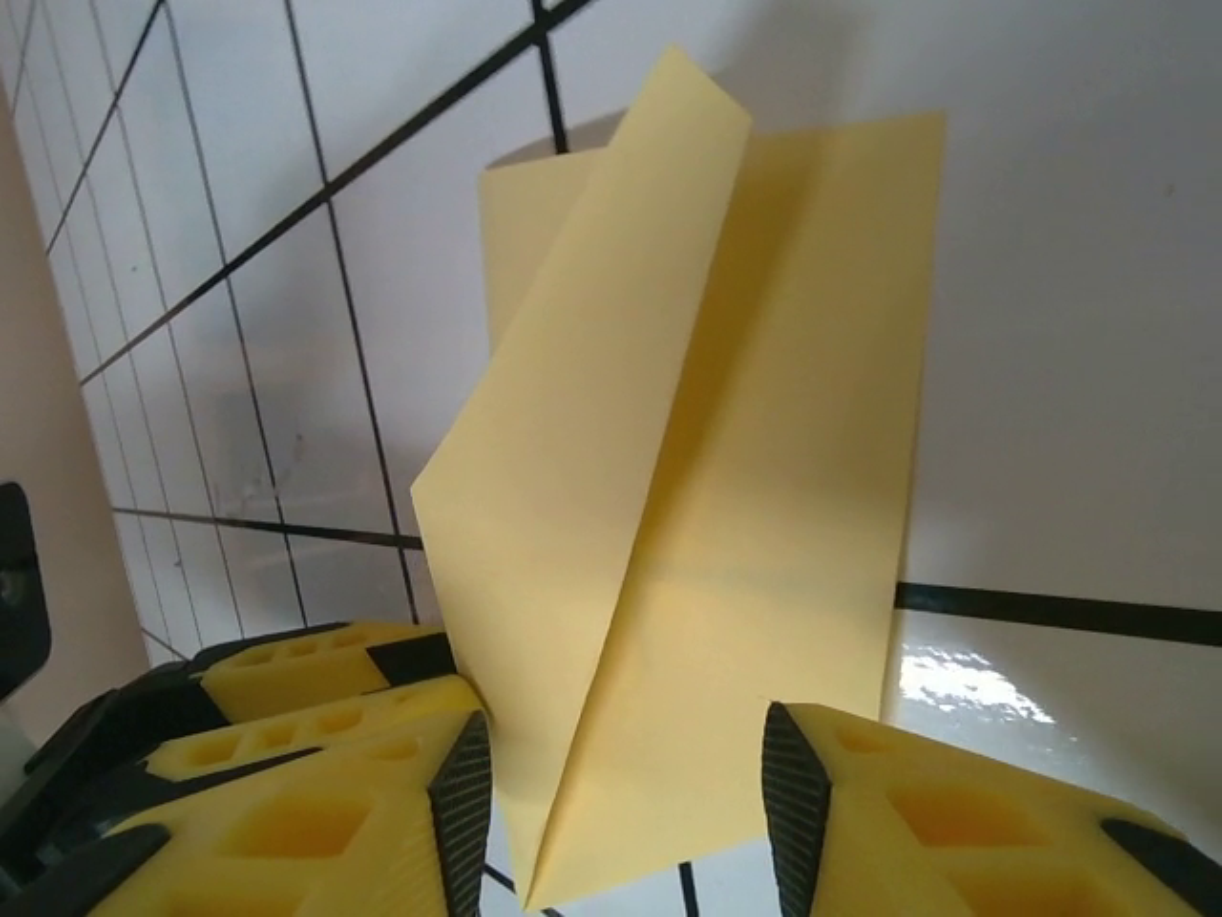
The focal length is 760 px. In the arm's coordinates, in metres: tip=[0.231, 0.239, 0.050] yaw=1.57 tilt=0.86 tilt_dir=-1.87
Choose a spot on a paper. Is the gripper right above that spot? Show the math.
Paper: at (663, 491)
Going straight down, the gripper lands at: (807, 643)
Gap right in the image: about -0.030 m
Gap up in the image: about 0.020 m
Image right, in the arm's axes = (cos(yaw), sin(yaw)) = (cos(1.57), sin(1.57)) = (0.001, 1.000)
Image up, in the arm's axes = (-sin(yaw), cos(yaw)) = (-1.000, 0.001)
Move = gap right * image right + gap up * image up = -0.030 * (0.001, 1.000) + 0.020 * (-1.000, 0.001) = (-0.020, -0.030) m
Target = tip + move = (0.231, 0.239) + (-0.020, -0.030) = (0.211, 0.209) m
Distance to move = sqrt((-0.020)^2 + (-0.030)^2) = 0.036 m
Lined up (within 0.02 m)? 0.036 >= 0.02, so no
